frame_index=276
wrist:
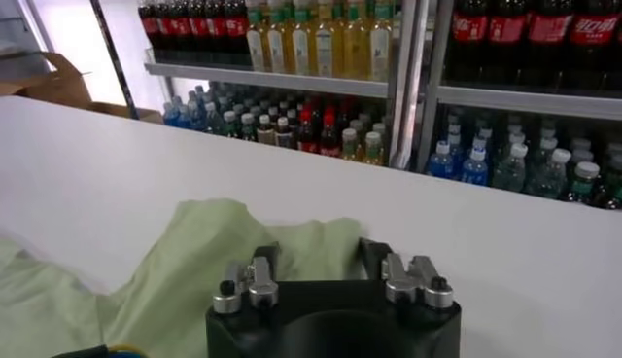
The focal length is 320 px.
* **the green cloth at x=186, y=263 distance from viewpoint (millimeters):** 198
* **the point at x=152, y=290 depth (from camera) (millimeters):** 188
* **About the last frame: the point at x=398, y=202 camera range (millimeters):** 270
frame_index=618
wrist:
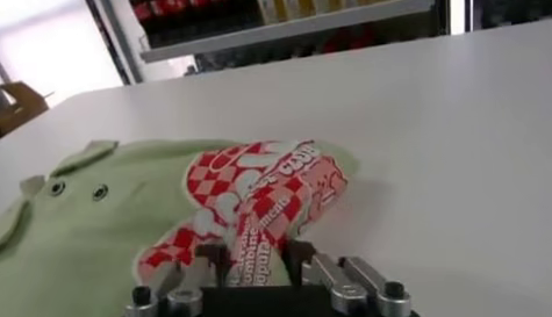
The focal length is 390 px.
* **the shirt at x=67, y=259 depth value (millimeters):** 252
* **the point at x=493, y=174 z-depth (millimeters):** 250
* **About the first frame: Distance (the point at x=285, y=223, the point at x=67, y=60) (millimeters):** 2780
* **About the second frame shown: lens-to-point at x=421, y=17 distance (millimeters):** 1085
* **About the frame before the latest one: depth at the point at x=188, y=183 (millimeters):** 315
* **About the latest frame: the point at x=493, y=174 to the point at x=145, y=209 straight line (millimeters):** 236
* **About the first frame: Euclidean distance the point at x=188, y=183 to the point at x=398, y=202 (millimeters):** 201
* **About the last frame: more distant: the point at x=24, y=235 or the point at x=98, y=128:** point at x=98, y=128
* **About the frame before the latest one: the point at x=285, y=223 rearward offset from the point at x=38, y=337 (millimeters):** 74
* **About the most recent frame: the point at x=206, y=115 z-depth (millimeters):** 456
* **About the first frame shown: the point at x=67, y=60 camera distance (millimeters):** 2253
